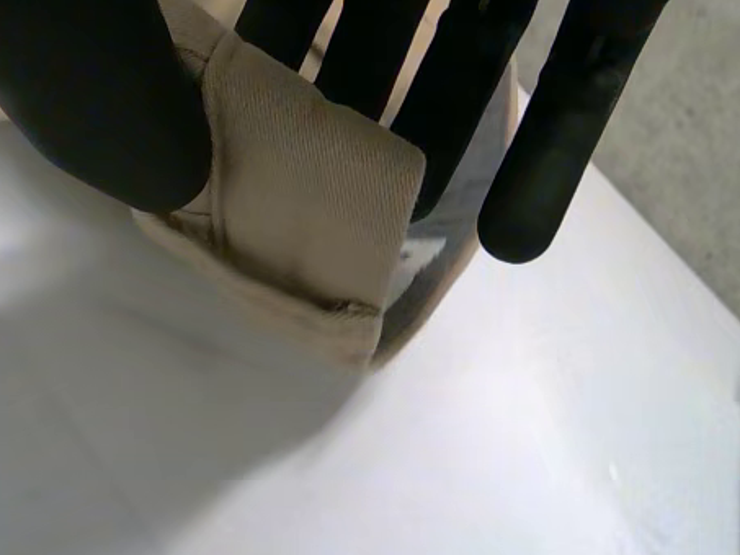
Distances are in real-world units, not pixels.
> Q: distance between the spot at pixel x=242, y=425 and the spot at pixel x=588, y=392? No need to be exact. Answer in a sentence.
The vector from the spot at pixel x=242, y=425 to the spot at pixel x=588, y=392 has a length of 20 cm.
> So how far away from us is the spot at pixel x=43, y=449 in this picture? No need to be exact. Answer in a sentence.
The distance between the camera and the spot at pixel x=43, y=449 comes out to 14 cm.
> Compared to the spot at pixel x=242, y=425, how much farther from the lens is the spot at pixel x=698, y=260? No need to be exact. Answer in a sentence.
Relative to the camera, the spot at pixel x=698, y=260 is deeper than the spot at pixel x=242, y=425 by 41 cm.
